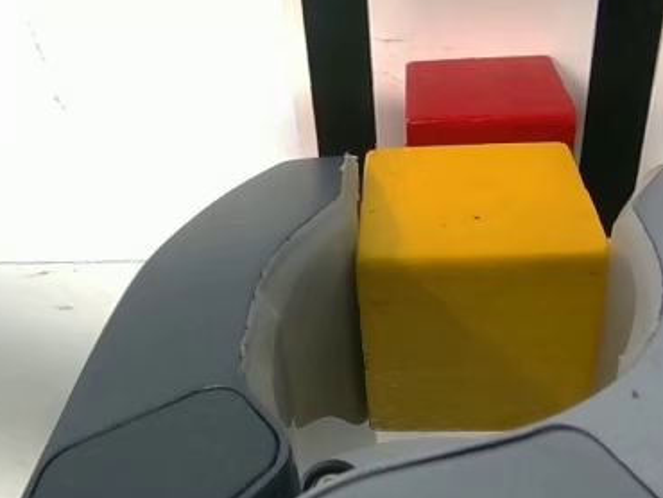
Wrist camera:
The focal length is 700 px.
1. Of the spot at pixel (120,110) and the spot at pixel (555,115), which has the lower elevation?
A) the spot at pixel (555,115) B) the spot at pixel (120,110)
B
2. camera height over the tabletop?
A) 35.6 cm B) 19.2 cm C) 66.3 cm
B
